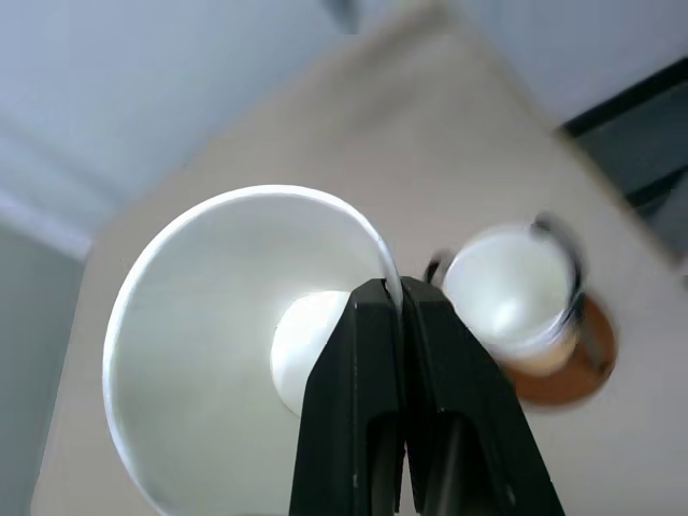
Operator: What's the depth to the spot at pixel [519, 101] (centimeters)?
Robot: 42.7 centimeters
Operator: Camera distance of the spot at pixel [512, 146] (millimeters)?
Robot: 405 millimeters
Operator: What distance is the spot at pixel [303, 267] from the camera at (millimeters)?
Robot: 129 millimeters
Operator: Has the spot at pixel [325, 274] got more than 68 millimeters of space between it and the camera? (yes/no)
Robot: yes
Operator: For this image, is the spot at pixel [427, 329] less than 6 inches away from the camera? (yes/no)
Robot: yes
